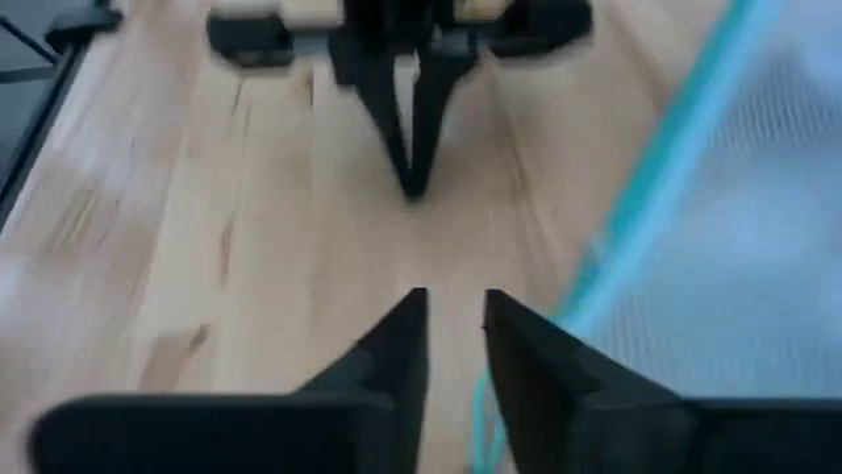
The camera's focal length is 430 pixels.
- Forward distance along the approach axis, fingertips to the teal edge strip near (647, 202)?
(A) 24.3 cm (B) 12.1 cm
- (B)
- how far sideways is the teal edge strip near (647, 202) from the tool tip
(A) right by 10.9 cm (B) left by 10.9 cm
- (A)
